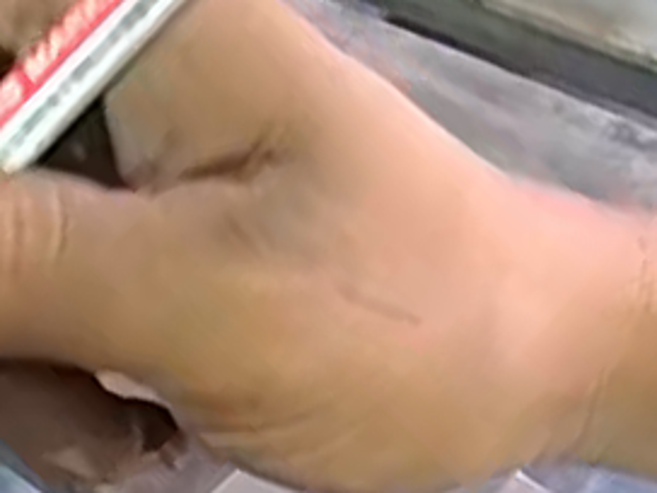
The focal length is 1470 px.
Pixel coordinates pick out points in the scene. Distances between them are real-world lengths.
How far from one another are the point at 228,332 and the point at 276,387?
0.035 feet

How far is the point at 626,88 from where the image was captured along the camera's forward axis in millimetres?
504

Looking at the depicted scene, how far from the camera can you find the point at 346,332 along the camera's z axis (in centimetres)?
21.5

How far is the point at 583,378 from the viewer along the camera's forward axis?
0.237 metres

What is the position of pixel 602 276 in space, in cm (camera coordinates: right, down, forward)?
(4.6, 0.5, 24.4)

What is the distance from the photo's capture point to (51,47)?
0.724ft

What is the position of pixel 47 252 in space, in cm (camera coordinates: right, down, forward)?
(-3.9, 0.1, 21.0)

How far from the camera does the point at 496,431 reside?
230 mm

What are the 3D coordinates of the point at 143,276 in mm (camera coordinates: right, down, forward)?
(-26, 4, 210)

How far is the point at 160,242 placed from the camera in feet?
0.692

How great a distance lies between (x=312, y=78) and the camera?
0.228m

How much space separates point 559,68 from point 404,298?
317 millimetres

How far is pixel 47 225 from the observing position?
212 millimetres

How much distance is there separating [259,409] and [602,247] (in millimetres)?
70

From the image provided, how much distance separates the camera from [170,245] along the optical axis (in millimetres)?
211
